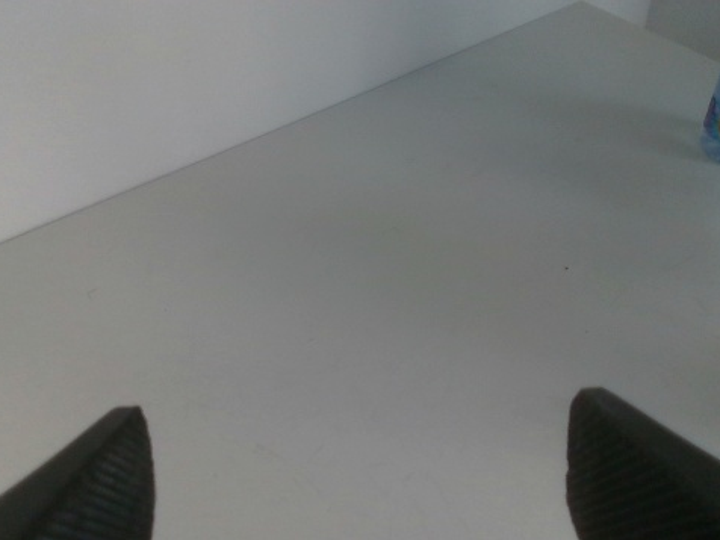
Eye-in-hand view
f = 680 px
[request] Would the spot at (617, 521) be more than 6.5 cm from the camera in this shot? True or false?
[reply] True.
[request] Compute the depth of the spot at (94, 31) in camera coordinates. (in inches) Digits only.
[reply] 23.0
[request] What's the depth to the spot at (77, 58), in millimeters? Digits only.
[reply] 591
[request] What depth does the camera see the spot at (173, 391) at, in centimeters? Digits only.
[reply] 52.2
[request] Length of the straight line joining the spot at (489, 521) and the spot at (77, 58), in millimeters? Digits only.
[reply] 497
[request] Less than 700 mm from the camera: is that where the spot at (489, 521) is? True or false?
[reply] True.
